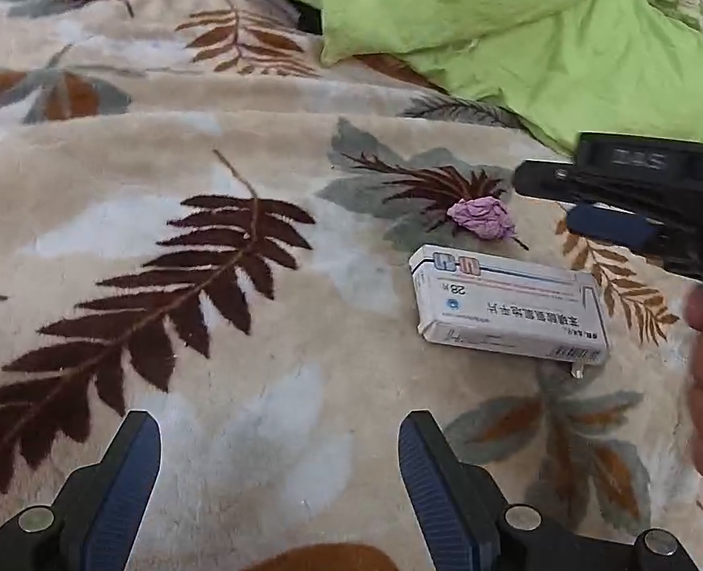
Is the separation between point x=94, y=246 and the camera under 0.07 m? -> No
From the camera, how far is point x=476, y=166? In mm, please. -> Approximately 371 mm
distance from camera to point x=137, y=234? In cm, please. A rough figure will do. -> Approximately 19 cm
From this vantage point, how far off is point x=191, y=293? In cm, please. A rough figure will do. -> Approximately 19 cm
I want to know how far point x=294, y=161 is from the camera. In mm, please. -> Approximately 270 mm
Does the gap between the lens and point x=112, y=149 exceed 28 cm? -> No
